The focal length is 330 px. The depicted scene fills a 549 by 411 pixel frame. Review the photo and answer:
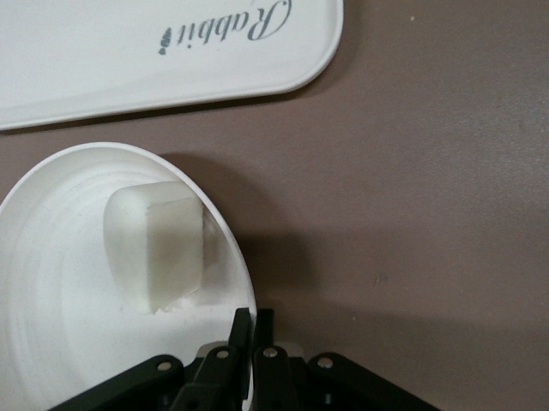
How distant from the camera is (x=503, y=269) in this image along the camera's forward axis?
0.507 ft

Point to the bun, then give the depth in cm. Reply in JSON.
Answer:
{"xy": [158, 248], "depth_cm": 16.7}

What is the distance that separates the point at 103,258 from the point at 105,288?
0.069 ft

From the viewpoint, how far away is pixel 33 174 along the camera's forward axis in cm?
19.4

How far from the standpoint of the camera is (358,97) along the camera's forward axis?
0.175 metres

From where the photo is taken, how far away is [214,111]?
200mm

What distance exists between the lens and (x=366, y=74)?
0.568ft

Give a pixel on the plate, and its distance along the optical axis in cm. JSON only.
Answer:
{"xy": [60, 282], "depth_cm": 23.1}

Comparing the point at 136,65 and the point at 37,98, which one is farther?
the point at 37,98

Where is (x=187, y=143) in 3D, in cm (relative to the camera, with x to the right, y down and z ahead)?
(-5.5, -4.0, 20.6)

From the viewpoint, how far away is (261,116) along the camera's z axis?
0.191m

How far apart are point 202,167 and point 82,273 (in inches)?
4.47

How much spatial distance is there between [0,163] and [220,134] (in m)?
0.192

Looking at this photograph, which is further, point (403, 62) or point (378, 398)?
point (403, 62)

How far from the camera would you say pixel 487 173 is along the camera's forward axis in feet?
0.513

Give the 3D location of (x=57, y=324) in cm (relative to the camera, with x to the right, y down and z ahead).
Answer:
(-15.4, 8.3, 23.1)

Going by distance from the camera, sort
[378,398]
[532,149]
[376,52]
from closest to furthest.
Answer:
[378,398], [532,149], [376,52]

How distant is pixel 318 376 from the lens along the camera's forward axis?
0.104 metres
